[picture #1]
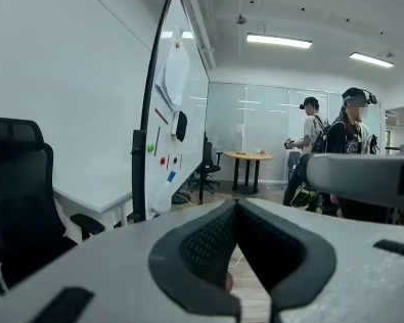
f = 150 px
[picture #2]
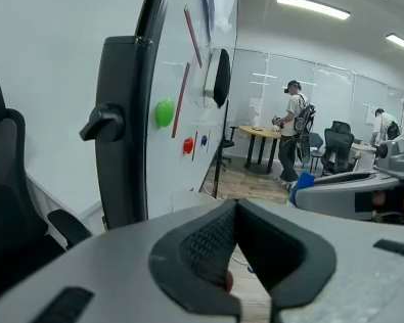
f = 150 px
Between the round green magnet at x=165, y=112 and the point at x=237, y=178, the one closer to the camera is the round green magnet at x=165, y=112.
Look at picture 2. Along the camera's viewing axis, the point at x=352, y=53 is 1.89 m out.
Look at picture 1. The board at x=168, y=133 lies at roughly 0.65 m from the camera.
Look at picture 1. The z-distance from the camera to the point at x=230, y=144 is 3.56 m.
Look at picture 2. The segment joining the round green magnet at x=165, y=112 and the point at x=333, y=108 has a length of 3.86 m.
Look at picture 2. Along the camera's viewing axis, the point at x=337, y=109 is 2.47 m out.
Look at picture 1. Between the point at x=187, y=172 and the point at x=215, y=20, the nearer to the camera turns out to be the point at x=187, y=172.
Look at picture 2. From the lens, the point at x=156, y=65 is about 0.12 m away.
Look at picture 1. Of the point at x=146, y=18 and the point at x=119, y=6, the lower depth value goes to the point at x=119, y=6.
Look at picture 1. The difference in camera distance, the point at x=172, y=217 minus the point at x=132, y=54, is -1.36 m.
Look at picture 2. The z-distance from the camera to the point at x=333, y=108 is 2.50 m.
